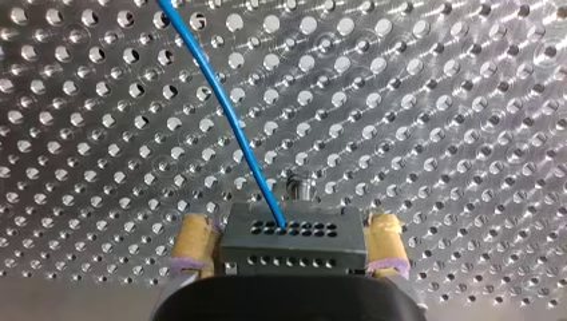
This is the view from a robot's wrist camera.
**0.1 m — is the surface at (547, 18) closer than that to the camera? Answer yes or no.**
no

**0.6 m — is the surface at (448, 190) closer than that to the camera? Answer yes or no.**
yes

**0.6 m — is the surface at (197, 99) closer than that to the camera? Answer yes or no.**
yes

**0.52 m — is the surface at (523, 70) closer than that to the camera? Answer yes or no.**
yes

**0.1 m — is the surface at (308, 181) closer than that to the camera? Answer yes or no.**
no

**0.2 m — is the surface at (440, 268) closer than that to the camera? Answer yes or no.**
no

